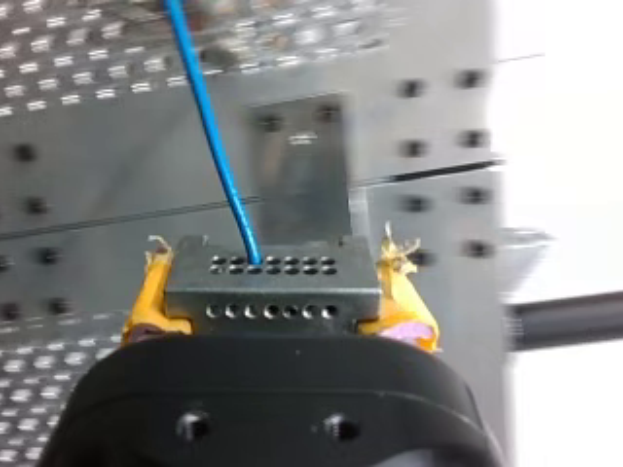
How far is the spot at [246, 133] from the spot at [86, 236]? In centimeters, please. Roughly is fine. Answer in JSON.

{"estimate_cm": 12}

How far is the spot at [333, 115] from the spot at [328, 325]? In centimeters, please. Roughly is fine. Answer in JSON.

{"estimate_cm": 23}

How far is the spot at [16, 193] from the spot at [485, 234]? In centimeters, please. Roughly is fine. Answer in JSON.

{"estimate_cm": 28}

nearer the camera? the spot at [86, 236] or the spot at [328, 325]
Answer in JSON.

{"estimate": "spot at [328, 325]"}

